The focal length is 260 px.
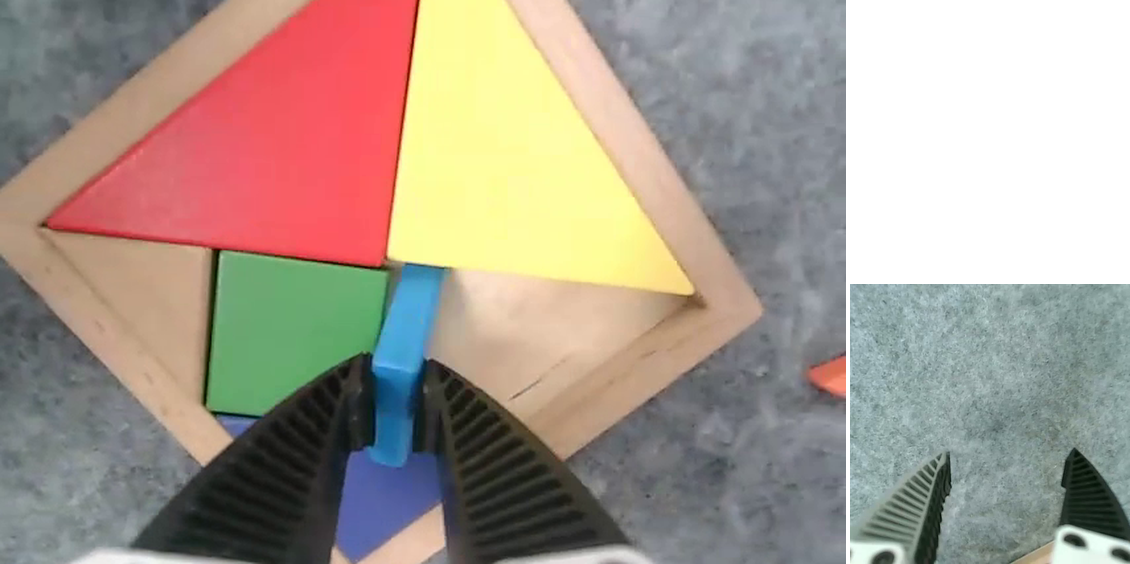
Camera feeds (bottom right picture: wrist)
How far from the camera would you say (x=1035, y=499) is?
0.208 m

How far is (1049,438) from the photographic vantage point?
195 mm

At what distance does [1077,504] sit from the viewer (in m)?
0.085

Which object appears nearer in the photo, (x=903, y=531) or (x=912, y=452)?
(x=903, y=531)

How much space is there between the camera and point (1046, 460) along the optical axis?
20.0cm

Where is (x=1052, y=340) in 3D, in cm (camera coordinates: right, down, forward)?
(4.0, -5.4, 17.3)

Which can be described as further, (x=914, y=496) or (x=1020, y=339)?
(x=1020, y=339)

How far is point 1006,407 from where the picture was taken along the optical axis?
0.180 metres

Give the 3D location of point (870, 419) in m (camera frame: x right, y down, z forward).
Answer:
(-0.075, -0.003, 0.162)

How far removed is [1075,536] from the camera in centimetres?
7.0

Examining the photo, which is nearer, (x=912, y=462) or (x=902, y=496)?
(x=902, y=496)

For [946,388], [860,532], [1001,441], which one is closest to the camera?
[860,532]

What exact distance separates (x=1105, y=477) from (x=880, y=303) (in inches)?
7.95

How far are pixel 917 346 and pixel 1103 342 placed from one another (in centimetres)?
12.3

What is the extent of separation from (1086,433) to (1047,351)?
0.069 metres

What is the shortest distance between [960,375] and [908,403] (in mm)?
38

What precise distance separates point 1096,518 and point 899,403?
12.8 centimetres

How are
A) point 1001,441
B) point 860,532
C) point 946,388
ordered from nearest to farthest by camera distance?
point 860,532 < point 946,388 < point 1001,441

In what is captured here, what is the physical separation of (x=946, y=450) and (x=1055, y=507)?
103mm

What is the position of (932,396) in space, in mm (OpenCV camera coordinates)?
(-37, -17, 166)

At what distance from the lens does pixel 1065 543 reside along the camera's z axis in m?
0.068

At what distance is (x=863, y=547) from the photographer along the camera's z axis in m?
0.068

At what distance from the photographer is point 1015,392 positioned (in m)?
0.178
